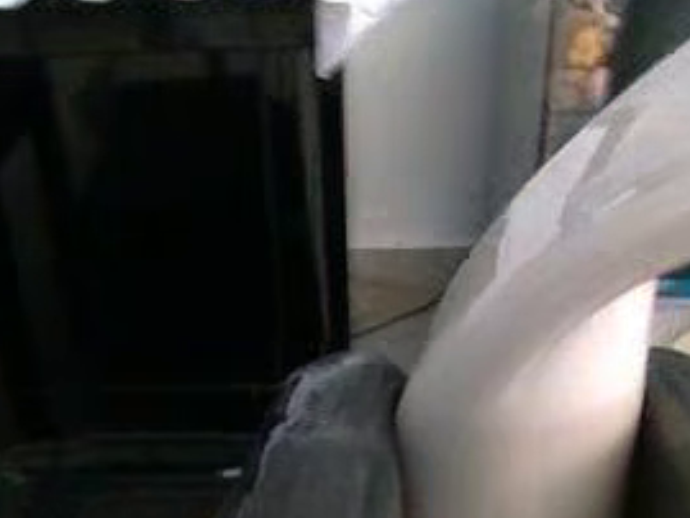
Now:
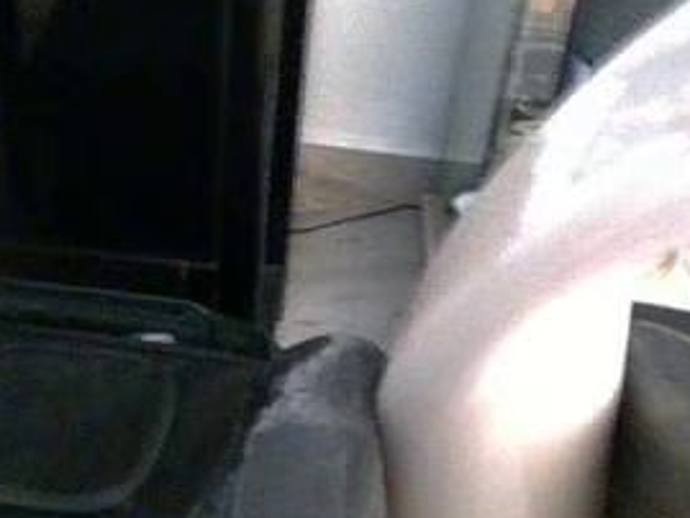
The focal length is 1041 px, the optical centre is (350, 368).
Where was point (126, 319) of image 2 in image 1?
[208, 457]
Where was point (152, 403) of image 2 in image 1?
out of view
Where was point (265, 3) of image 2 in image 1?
[303, 146]
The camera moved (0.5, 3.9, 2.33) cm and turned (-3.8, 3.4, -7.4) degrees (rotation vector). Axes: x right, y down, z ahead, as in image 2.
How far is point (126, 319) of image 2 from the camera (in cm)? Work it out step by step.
Match in image 1: (208, 457)
Lens distortion: small
With the camera's turn undone = (208, 457) rotated by (3.8, -3.4, 7.4) degrees = (139, 365)
Disparity in y = 365 − 319 = 46 px
Pixels from centre = 365 − 368 = -3 px
Depth = (focal length × move down − pixels from centre × move ahead) ÷ disparity = (1041 × 3.9 − (-3) × 2.33) ÷ 46 = (4059.9 − (-6.99)) ÷ 46 = 4066.89 ÷ 46 = 88.4 cm
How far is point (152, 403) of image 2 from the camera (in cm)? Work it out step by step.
Match in image 1: out of view, so can't triangulate
Estimated depth ≈ 81.0 cm
